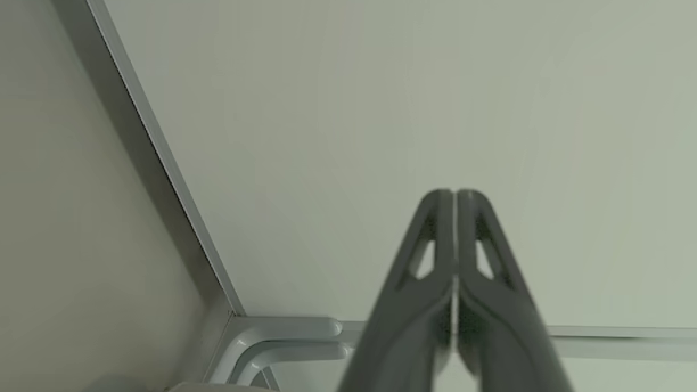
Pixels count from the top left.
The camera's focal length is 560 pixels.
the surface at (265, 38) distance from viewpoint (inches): 24.4
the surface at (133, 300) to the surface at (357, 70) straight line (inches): 18.1
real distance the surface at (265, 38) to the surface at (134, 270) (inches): 15.7
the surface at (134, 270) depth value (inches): 32.4
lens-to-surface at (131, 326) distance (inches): 32.0
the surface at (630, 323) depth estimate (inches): 30.4
